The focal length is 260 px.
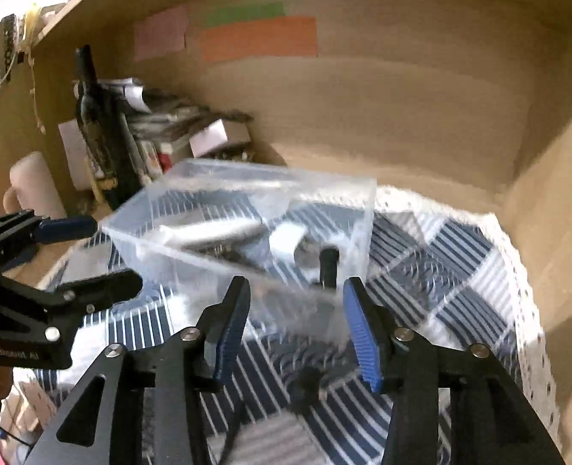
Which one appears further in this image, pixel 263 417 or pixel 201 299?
pixel 201 299

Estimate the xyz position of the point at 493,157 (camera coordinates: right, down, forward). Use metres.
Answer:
(0.300, -0.106, 0.281)

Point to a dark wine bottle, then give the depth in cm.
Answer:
(98, 117), 29.2 cm

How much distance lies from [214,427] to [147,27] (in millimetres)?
612

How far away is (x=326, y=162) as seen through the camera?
40.6 centimetres

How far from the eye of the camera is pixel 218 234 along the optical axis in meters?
0.291

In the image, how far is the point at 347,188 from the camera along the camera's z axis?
0.290 meters

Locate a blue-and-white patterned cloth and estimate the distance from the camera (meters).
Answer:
(451, 279), 0.243 meters

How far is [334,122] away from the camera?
35.9cm

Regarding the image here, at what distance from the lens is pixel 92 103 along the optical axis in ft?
0.922

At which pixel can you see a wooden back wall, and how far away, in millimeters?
[387, 108], 315 millimeters

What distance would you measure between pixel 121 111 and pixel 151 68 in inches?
5.77

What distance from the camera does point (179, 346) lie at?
0.072 m

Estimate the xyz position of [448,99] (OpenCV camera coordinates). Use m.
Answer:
(0.217, -0.176, 0.269)

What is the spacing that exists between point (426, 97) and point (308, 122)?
182mm

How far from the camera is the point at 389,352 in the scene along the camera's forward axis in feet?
0.233

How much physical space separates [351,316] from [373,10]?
353 mm

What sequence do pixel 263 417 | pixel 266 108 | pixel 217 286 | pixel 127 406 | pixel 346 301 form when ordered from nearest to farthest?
pixel 127 406
pixel 346 301
pixel 263 417
pixel 217 286
pixel 266 108

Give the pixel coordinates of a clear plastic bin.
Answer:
(346, 215)

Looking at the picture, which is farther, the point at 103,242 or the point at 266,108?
the point at 266,108

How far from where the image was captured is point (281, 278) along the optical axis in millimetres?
269

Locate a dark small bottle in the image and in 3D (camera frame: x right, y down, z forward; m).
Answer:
(328, 266), at (0.039, 0.031, 0.241)
